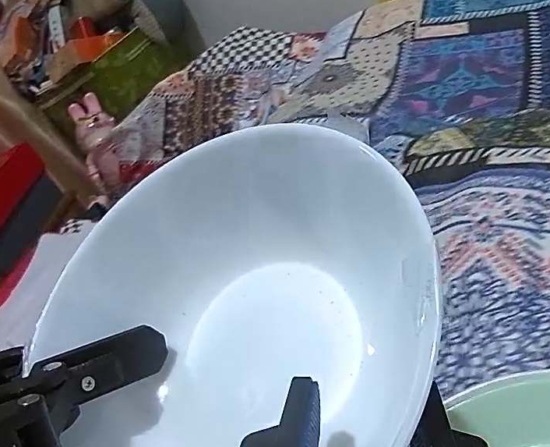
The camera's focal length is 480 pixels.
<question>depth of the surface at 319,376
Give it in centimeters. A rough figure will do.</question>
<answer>14 cm</answer>
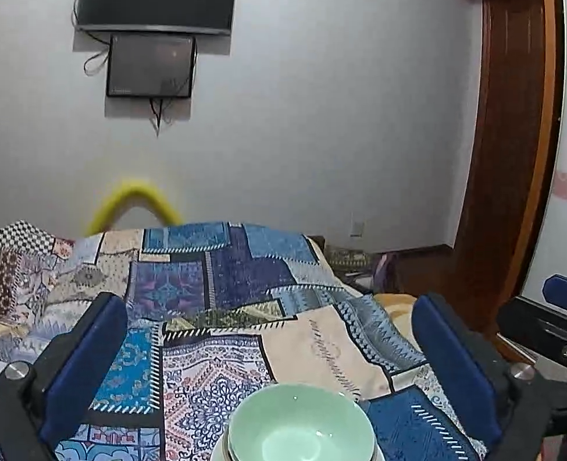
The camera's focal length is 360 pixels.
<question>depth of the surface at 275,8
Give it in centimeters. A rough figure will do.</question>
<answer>154 cm</answer>
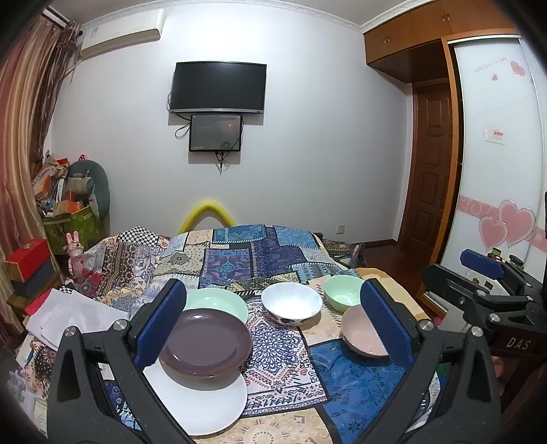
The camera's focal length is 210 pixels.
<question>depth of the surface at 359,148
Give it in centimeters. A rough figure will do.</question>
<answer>185 cm</answer>
